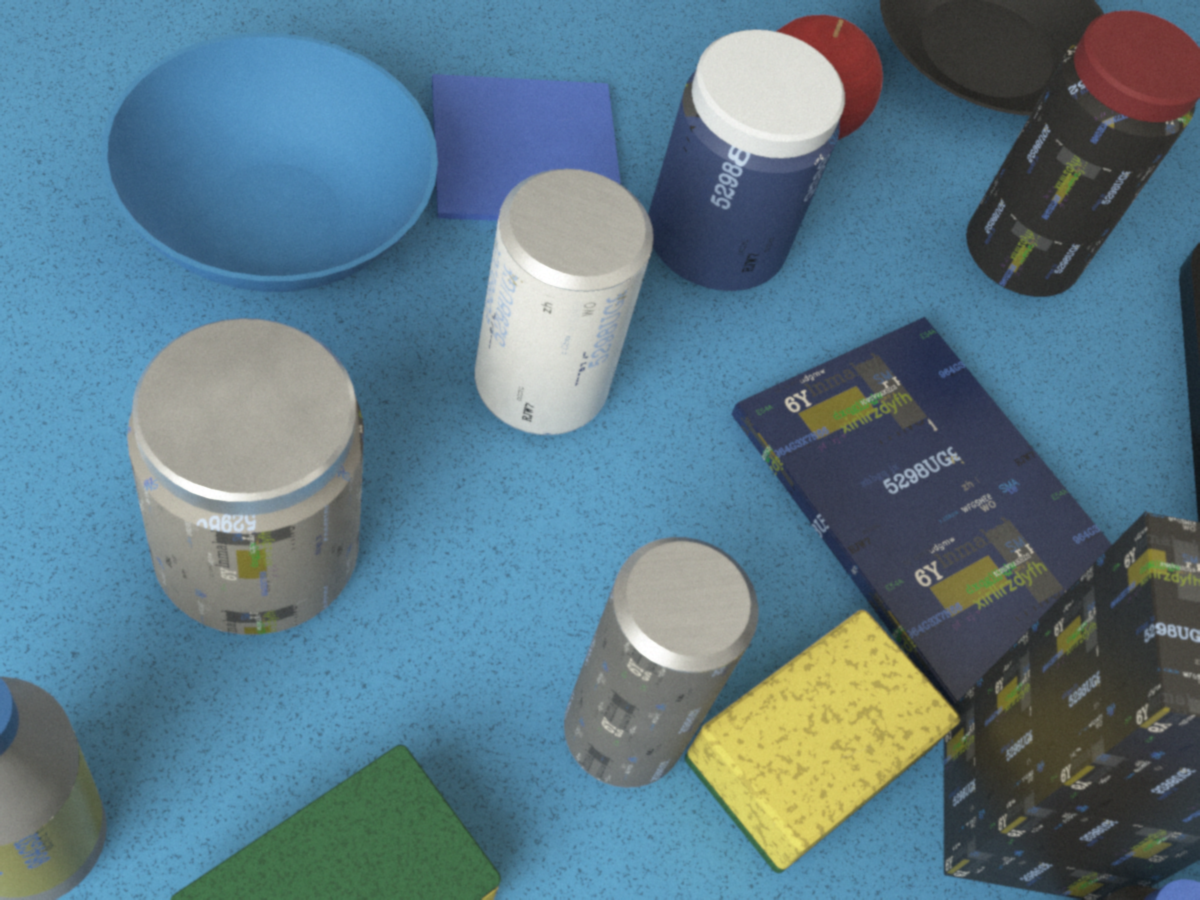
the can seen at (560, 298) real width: 6 cm.
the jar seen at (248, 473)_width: 8 cm.
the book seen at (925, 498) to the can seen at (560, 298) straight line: 22 cm.
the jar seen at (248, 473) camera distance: 54 cm.
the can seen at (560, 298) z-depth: 61 cm.
